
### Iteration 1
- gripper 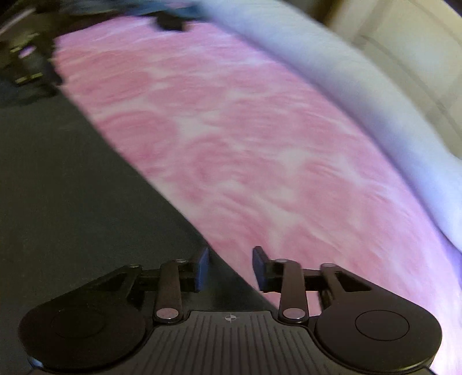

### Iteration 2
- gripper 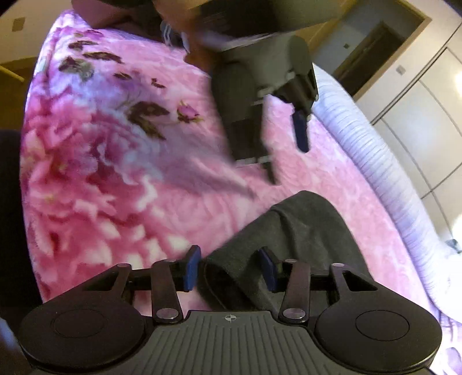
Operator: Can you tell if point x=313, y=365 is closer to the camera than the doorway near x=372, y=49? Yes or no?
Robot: yes
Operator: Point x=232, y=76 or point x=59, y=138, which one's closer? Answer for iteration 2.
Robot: point x=232, y=76
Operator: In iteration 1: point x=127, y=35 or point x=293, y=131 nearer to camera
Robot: point x=293, y=131
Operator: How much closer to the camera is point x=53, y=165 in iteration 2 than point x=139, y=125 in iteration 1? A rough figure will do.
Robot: 12 cm
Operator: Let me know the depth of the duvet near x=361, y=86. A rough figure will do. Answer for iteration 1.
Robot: around 35 cm
